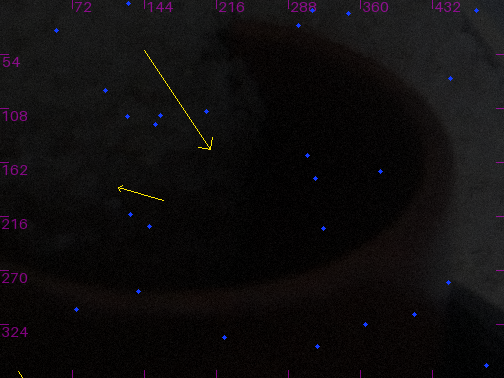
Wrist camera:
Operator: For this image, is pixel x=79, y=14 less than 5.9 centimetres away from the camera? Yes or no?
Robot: no
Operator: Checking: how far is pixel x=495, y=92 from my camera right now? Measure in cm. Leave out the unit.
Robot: 15.5
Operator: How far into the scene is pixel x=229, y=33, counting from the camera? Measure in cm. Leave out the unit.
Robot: 11.6
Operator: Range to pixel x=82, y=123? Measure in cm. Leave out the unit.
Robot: 10.3
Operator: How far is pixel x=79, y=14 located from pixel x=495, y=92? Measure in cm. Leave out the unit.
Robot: 8.9
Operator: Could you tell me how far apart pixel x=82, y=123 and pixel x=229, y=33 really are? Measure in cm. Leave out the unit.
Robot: 2.8
